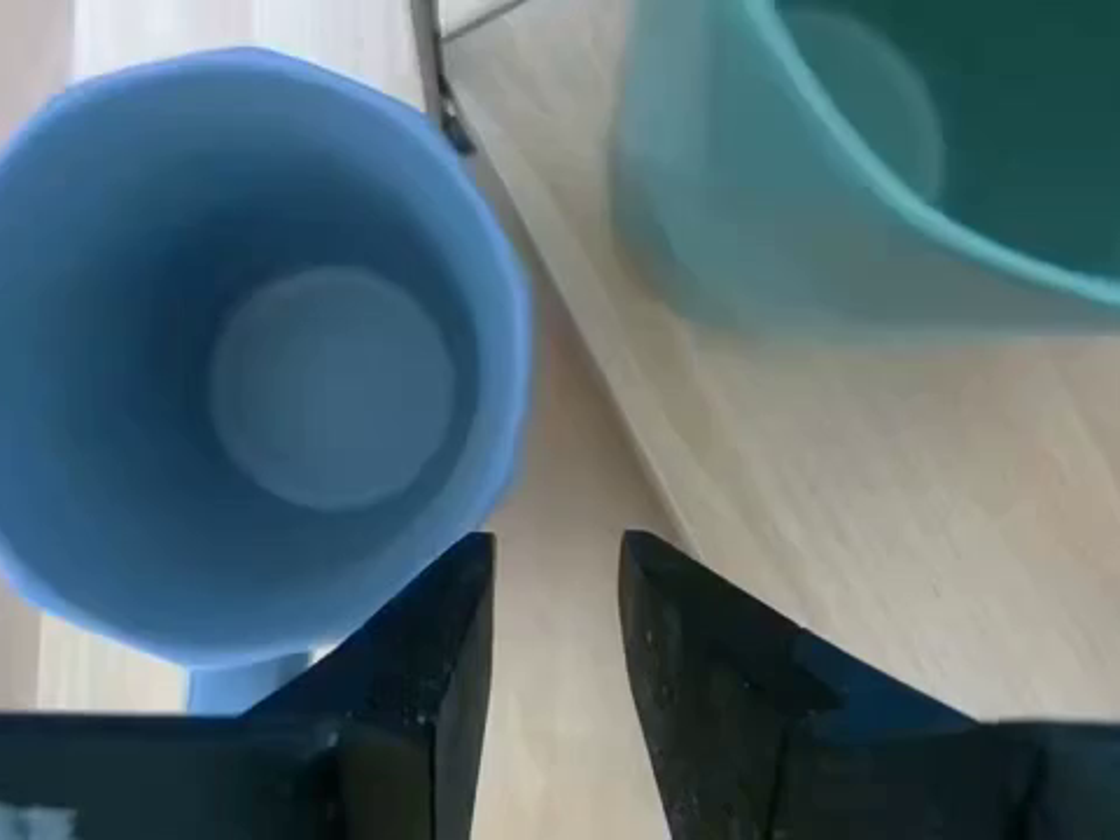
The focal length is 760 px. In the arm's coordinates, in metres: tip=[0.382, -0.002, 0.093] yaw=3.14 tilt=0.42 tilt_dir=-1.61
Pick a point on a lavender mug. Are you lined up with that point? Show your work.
Lavender mug: at (234, 351)
Going straight down, the gripper lands at: (514, 520)
Offset right in the image ≈ -0.076 m
Offset up in the image ≈ 0.048 m
Image right, in the arm's axes = (cos(yaw), sin(yaw)) = (cos(3.14), sin(3.14)) = (-1.000, 0.002)
Image up, in the arm's axes = (-sin(yaw), cos(yaw)) = (-0.002, -1.000)
Move = offset right × image right + offset up × image up = -0.076 × (-1.000, 0.002) + 0.048 × (-0.002, -1.000) = (0.076, -0.048) m
Target = tip + move = (0.382, -0.002) + (0.076, -0.048) = (0.458, -0.050) m
Length of the move = √(0.076² + (-0.048)²) = 0.090 m
Lined up (within 0.02 m)? 0.090 ≥ 0.02, so no
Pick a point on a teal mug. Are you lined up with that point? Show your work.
Teal mug: at (920, 141)
Going straight down, the gripper lands at: (514, 520)
Offset right in the image ≈ 0.093 m
Offset up in the image ≈ 0.089 m
Image right, in the arm's axes = (cos(yaw), sin(yaw)) = (cos(3.14), sin(3.14)) = (-1.000, 0.002)
Image up, in the arm's axes = (-sin(yaw), cos(yaw)) = (-0.002, -1.000)
Move = offset right × image right + offset up × image up = 0.093 × (-1.000, 0.002) + 0.089 × (-0.002, -1.000) = (-0.093, -0.089) m
Target = tip + move = (0.382, -0.002) + (-0.093, -0.089) = (0.289, -0.091) m
Length of the move = √((-0.093)² + (-0.089)²) = 0.129 m
Lined up (within 0.02 m)? 0.129 ≥ 0.02, so no
